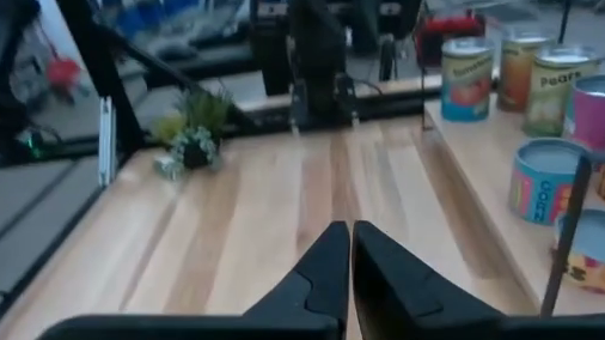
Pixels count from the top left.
How far away from the viewer does the point at column 211, row 249 sit?
Answer: roughly 47.5 centimeters
How far away from the viewer does the point at column 596, row 8 sit?
Answer: roughly 391.7 centimeters
How far away from the viewer does the point at column 108, row 159 sit?
Answer: roughly 67.0 centimeters
How far away from the viewer does the point at column 117, row 153 sit?
Answer: roughly 72.2 centimeters
How far away from the viewer does the point at column 99, row 73 sit?
Answer: roughly 67.9 centimeters
